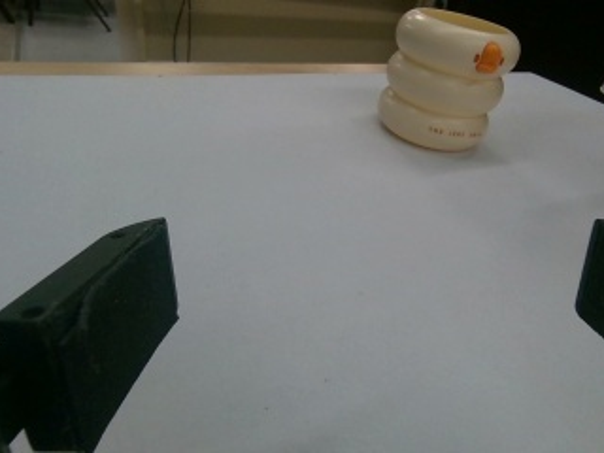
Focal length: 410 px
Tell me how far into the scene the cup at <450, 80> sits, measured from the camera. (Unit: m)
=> 0.313 m
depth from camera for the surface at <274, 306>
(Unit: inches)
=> 7.4 in
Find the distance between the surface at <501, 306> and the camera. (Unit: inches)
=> 8.1 in
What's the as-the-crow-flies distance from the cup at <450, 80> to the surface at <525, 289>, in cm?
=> 17.8 cm
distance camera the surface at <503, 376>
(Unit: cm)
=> 17.1 cm
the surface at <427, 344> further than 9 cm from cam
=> yes
